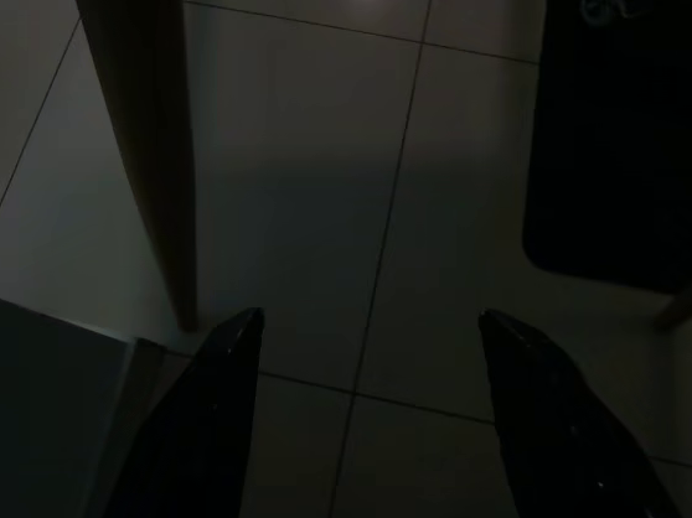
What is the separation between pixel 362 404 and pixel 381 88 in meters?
0.506

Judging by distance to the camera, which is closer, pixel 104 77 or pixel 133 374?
pixel 104 77

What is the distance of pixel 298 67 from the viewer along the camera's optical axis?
837 millimetres

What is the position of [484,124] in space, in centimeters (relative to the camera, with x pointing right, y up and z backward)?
(22.4, 21.8, -81.4)

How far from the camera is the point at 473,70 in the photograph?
2.763 ft

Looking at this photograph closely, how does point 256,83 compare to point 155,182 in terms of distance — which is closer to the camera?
point 155,182

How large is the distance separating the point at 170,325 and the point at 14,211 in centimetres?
32.5

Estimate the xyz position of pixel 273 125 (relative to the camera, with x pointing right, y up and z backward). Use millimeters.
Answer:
(-117, 215, -806)

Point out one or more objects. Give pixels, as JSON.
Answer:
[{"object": "dim tiled floor", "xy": [437, 217]}]

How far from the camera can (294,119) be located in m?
0.810

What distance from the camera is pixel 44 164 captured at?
77.8 centimetres

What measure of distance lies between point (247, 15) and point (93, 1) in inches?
27.59

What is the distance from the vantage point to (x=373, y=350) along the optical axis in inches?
27.71

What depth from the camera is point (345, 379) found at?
0.690m

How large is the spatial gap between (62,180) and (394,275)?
54.1cm

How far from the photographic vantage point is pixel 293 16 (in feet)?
2.834

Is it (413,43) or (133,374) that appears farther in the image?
(413,43)

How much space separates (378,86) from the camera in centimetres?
83.0
